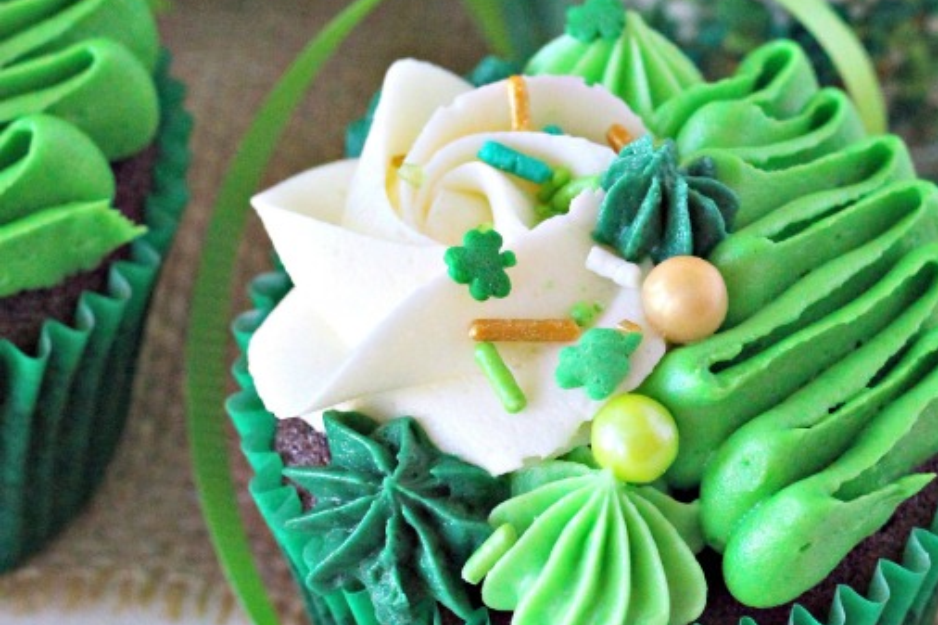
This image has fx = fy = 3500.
Depth to the white buttercream swirl at (405, 284), please.
=> 30.8 cm.
In this picture, how far from the camera is pixel (49, 156)?
=> 31.6 cm.
Distance of pixel (486, 401) from the lens?
=> 30.3 cm.
Compute the depth of pixel (575, 206) in camera coordinates.
=> 30.9 cm.
Measure the white buttercream swirl at (405, 284) to pixel (620, 277), straight line.
=> 1.9 cm.
